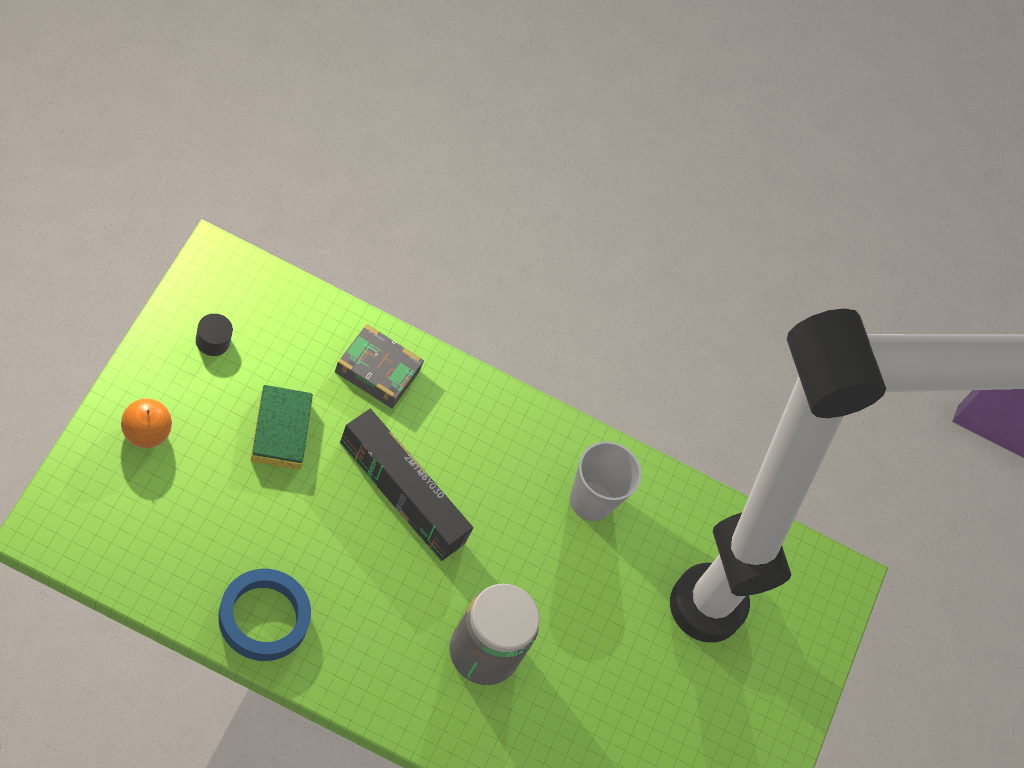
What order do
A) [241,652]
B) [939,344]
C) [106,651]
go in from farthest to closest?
[106,651]
[241,652]
[939,344]

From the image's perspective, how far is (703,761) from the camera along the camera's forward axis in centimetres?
238.2

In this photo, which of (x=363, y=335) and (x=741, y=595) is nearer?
(x=741, y=595)

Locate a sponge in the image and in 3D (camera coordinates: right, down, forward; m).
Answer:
(281, 427), at (-0.279, 0.053, 2.431)

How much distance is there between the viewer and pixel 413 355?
2.51m

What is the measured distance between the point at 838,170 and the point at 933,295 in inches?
11.87

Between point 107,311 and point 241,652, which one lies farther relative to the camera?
point 107,311

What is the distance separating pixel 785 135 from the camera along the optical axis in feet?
12.48

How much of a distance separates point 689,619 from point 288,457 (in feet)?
1.71

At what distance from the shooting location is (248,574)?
7.665 ft

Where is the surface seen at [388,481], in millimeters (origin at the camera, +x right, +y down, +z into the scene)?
(-149, 117, 2416)

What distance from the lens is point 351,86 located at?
143.02 inches

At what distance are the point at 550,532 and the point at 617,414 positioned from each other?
0.98m

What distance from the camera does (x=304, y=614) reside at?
2329mm

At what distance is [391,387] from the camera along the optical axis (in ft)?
8.15

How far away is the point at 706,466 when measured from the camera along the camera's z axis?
3433 millimetres

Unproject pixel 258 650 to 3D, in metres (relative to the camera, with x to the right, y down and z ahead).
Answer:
(-0.290, 0.305, 2.297)

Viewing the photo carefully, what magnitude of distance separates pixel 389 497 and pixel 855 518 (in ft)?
4.12
